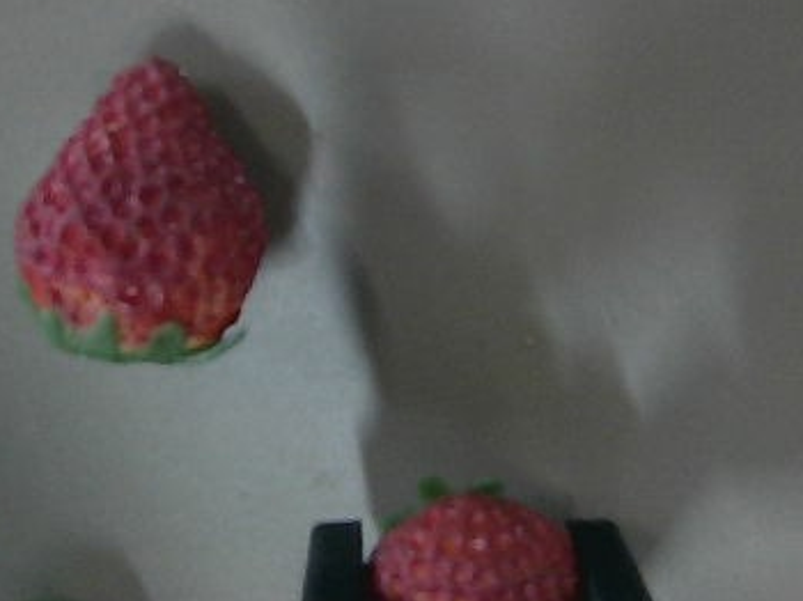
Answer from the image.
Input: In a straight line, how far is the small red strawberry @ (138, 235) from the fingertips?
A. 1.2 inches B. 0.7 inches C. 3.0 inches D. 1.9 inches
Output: C
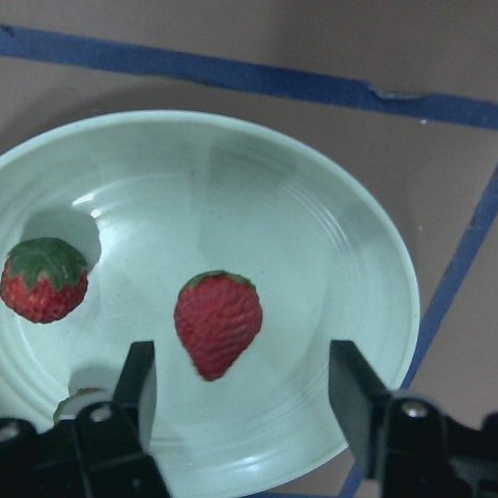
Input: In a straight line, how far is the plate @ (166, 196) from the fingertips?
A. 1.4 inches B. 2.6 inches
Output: B
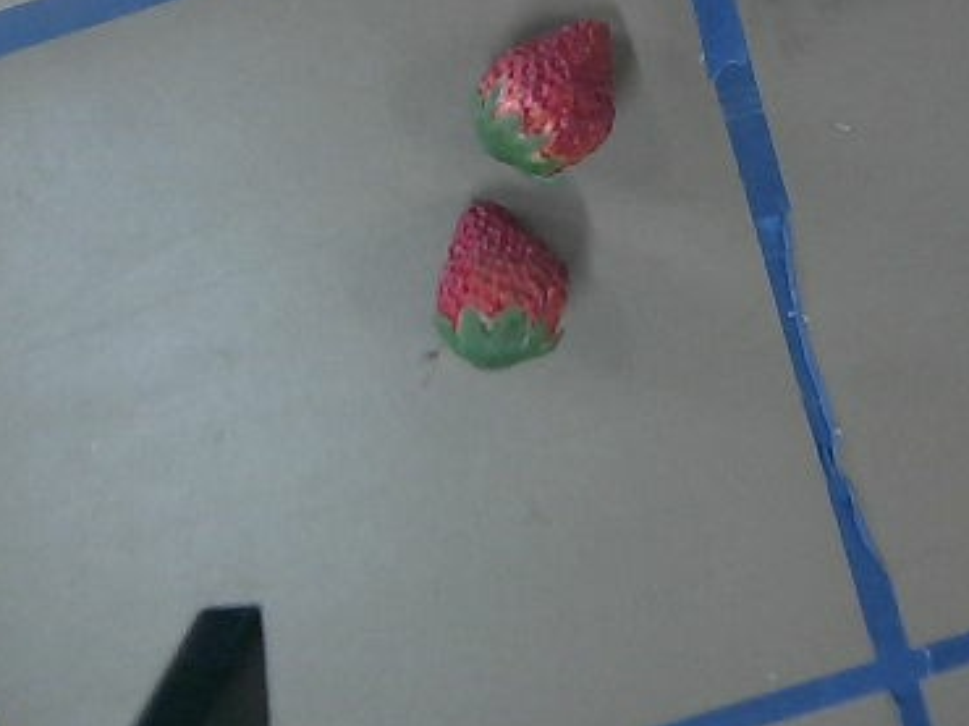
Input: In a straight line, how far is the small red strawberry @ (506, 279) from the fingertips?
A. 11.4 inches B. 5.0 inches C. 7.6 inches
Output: B
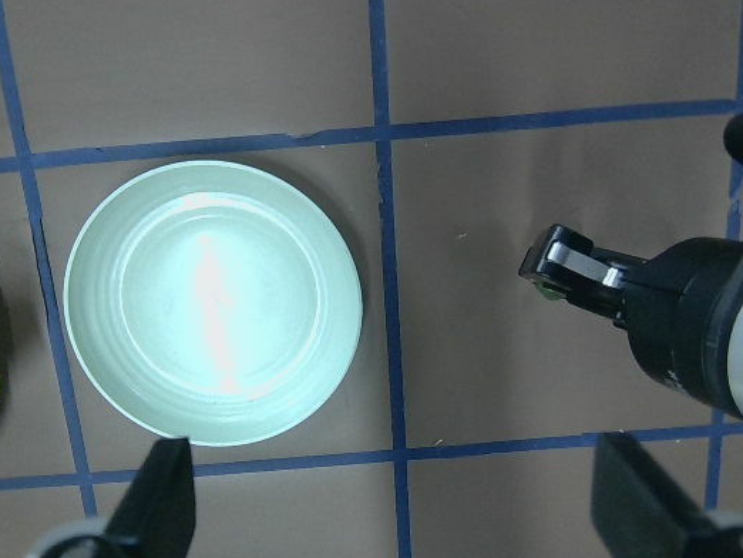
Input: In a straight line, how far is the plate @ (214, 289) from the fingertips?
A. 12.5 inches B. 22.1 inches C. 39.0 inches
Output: A
